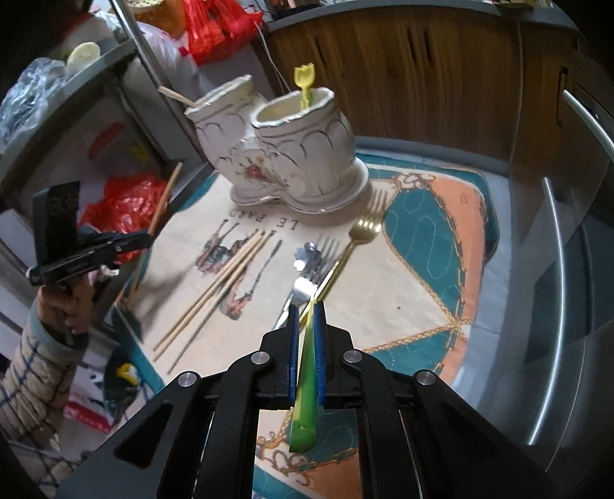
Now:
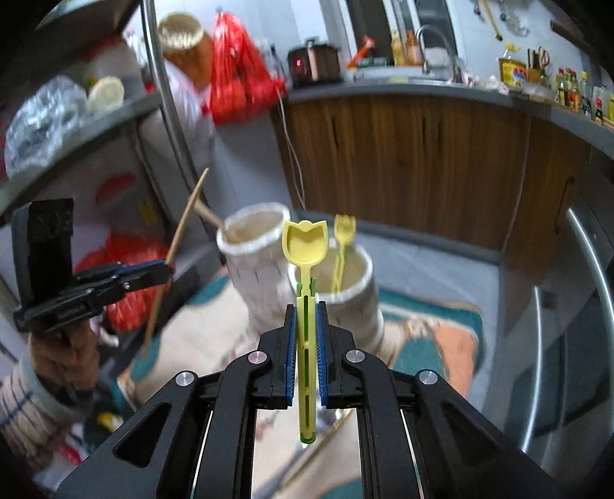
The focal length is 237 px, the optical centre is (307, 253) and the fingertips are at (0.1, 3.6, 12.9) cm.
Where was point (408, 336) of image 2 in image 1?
[400, 189]
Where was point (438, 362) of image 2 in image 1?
[440, 214]
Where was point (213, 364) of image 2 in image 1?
[197, 251]
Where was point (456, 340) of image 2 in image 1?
[457, 192]
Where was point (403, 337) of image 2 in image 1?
[395, 189]
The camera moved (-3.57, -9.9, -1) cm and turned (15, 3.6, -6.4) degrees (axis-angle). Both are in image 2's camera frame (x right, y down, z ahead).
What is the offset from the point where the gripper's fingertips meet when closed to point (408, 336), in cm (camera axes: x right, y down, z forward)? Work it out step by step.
In image 1: (400, 189)
Lens distortion: too large to triangulate
Depth ≈ 26.7 cm
Right of the camera ≈ 12.8 cm
Down from the camera ≈ 10.4 cm
From the fingertips = (right, down, depth) − fingertips = (12.8, 10.4, 26.7) − (0.1, 3.6, 12.9) = (12.7, 6.8, 13.8) cm
Between the fingers? no
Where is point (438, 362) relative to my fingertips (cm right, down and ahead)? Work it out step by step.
In image 1: (440, 214)
Lens distortion: too large to triangulate
Depth ≈ 22.7 cm
Right of the camera ≈ 15.5 cm
Down from the camera ≈ 12.8 cm
From the fingertips = (right, down, depth) − fingertips = (15.5, 12.8, 22.7) − (0.1, 3.6, 12.9) = (15.4, 9.2, 9.8) cm
Between the fingers? no
